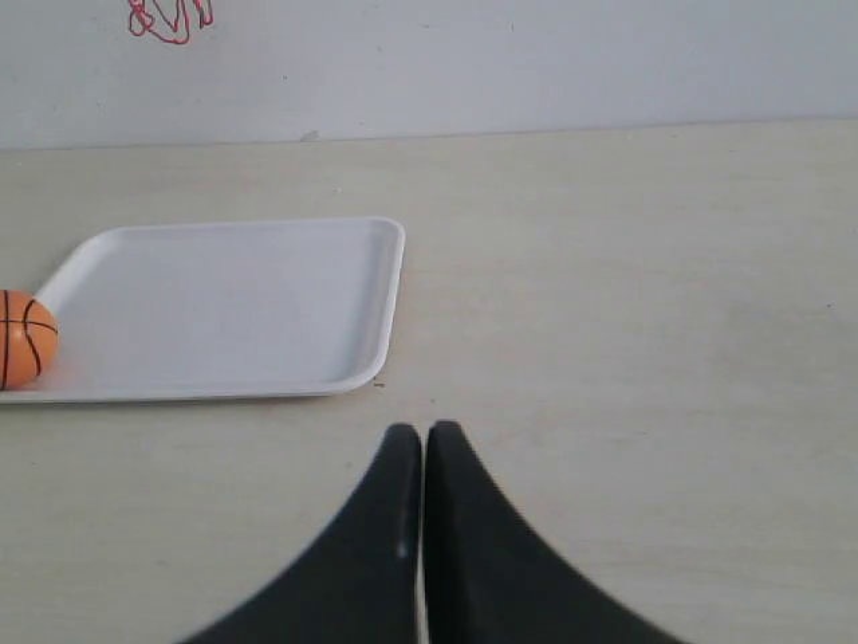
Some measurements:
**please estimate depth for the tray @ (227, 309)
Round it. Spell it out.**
forty-six centimetres

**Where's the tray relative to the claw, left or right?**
left

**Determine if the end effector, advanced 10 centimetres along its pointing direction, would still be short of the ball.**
yes

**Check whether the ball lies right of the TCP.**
no

